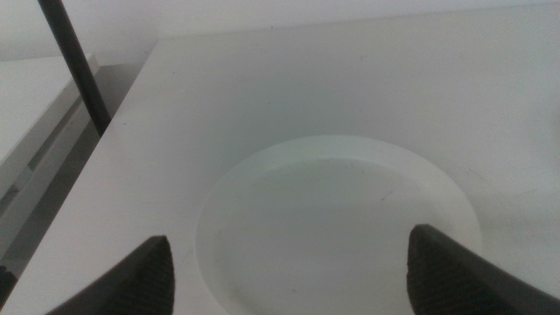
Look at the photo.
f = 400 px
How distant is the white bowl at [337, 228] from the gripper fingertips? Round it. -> 0.16m.
